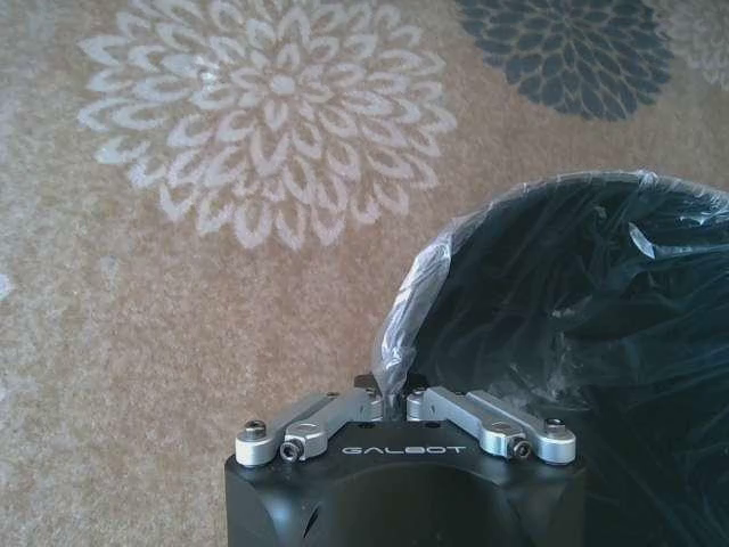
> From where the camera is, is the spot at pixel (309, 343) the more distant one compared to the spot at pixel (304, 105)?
no
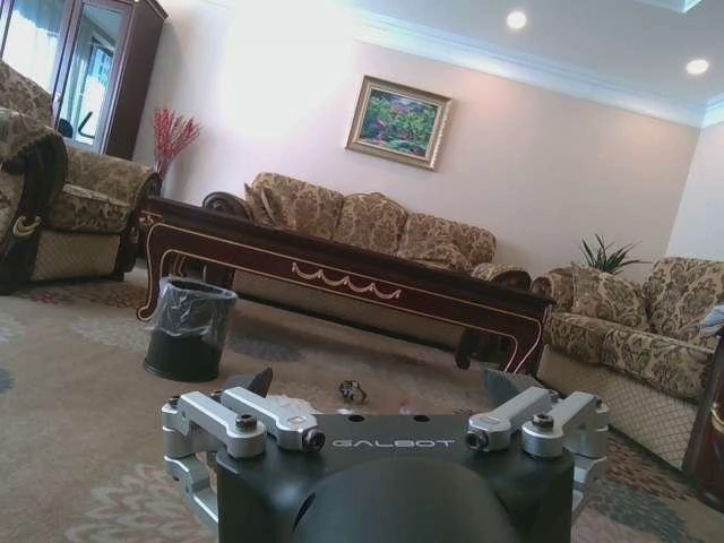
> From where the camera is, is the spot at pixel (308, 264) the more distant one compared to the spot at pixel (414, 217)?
no
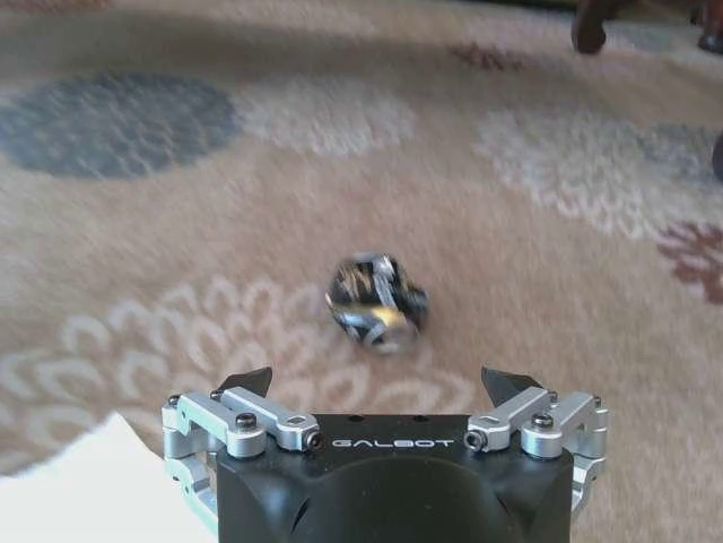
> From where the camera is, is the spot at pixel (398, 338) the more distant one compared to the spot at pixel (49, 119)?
no
